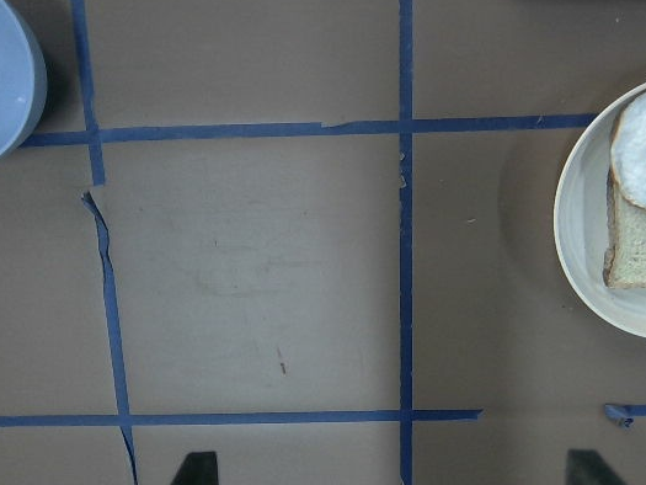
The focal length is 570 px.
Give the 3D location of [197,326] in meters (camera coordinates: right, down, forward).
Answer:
(-0.105, 0.071, 0.480)

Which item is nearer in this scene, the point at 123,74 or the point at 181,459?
the point at 123,74

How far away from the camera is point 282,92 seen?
0.441m

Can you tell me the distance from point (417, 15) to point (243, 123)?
154 mm

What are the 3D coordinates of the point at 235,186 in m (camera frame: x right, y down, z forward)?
(-0.069, -0.044, 0.457)

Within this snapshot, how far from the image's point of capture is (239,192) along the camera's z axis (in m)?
0.457

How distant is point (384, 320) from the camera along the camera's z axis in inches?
18.44

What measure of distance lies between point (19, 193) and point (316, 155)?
0.242 meters

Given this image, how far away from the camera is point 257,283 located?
18.50 inches

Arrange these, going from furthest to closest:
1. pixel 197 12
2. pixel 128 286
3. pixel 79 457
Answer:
1. pixel 79 457
2. pixel 128 286
3. pixel 197 12

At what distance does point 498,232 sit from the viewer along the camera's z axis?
449 millimetres

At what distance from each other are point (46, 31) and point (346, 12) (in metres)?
0.229

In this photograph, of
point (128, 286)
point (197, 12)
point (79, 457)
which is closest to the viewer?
point (197, 12)

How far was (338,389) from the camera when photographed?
48.2cm

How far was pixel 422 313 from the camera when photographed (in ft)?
1.525

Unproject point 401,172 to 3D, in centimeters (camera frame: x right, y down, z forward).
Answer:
(6.2, -5.4, 44.6)

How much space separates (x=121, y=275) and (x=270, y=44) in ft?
0.723

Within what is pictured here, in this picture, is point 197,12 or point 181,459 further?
point 181,459

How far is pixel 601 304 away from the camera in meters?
0.436

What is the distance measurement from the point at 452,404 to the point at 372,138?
0.763 feet

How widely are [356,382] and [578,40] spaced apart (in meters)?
0.320

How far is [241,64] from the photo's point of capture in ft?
1.443

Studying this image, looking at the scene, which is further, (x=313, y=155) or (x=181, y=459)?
(x=181, y=459)
